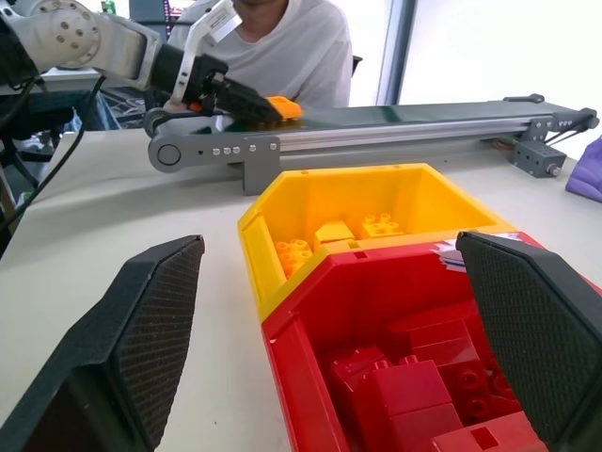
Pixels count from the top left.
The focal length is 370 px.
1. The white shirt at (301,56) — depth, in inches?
33.7 inches.
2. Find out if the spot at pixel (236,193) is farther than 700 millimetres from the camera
Nope.
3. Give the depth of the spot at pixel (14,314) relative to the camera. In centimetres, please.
The spot at pixel (14,314) sits about 26.0 centimetres away.
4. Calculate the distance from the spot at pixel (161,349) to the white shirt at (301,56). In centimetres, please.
Looks like 88.8 centimetres.
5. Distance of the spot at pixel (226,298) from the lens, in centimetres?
Roughly 27.3 centimetres from the viewpoint.
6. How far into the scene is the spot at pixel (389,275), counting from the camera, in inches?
Estimated at 8.2 inches.
